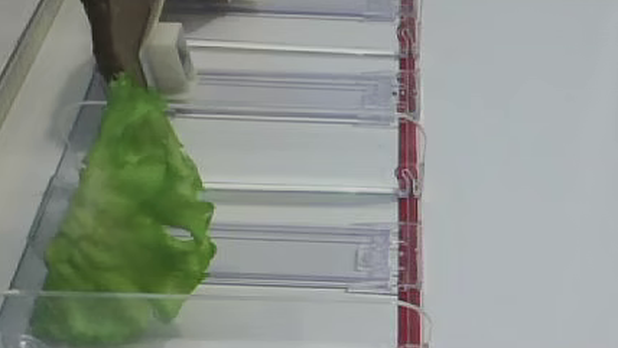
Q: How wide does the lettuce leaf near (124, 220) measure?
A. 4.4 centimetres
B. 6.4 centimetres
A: B. 6.4 centimetres
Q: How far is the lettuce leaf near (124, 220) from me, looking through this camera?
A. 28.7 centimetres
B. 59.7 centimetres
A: A. 28.7 centimetres
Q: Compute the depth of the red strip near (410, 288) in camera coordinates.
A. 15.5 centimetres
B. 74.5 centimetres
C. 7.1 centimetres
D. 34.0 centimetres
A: D. 34.0 centimetres
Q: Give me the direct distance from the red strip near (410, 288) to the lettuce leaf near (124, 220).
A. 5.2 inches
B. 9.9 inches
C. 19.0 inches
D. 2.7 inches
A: A. 5.2 inches
